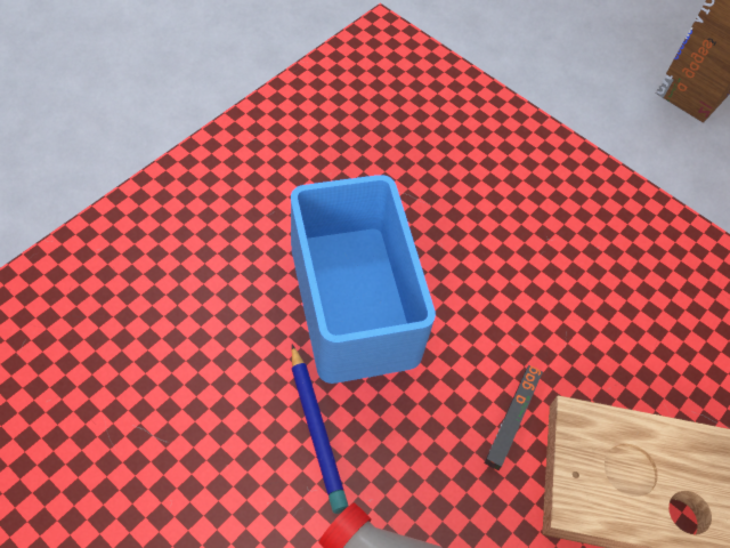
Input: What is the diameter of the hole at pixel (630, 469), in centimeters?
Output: 3
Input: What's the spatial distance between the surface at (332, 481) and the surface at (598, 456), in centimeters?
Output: 17
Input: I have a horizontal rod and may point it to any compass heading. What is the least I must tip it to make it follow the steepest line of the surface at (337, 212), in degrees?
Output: 90
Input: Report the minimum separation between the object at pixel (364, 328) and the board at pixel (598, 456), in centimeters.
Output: 9
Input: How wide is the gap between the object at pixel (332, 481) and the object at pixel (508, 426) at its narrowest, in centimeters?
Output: 9
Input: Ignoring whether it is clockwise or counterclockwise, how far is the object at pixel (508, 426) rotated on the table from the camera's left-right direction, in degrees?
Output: 63
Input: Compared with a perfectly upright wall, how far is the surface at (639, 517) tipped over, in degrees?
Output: 90
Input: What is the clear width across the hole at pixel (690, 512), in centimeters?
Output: 3
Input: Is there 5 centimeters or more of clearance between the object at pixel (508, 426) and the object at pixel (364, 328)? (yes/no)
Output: Yes
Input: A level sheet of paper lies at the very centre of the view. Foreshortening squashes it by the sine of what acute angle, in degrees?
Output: 58
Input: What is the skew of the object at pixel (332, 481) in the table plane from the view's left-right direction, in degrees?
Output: 72
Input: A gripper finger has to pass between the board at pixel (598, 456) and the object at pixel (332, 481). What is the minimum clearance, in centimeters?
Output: 12
